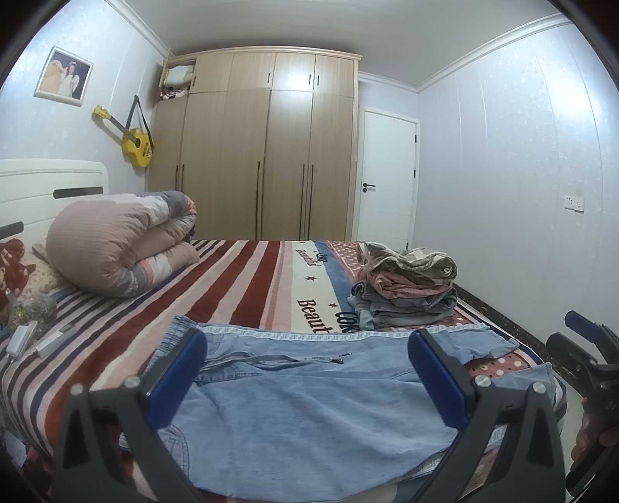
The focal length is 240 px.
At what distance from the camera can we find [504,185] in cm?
137.2

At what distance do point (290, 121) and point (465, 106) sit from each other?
5.948ft

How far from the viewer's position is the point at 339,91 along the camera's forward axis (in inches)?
74.69

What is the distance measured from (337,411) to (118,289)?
2.199 ft

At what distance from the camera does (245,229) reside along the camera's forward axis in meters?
2.19

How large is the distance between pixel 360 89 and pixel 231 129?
1.72m

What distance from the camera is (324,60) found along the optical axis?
1773mm

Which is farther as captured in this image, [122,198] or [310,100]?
[310,100]

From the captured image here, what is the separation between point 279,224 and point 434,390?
220.5 centimetres

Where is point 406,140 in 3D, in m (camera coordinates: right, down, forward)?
(1.284, -1.570, 2.610)

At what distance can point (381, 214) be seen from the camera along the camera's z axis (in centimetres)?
287.0

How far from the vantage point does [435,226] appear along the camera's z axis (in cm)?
244.5

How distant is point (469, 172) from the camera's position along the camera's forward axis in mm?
1801

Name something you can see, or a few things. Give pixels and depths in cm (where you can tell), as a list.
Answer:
- white headboard (50,189)
- striped blanket (240,286): 76.8 cm
- white door (387,174): 272.5 cm
- yellow guitar (133,143): 150.7 cm
- rolled duvet (120,243): 53.3 cm
- wooden wardrobe (263,154): 201.2 cm

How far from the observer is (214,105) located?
1.81 metres

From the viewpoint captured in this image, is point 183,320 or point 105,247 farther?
point 105,247

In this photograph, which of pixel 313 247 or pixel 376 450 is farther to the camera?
pixel 313 247

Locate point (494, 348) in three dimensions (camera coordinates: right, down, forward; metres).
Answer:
(0.408, 0.190, 0.372)
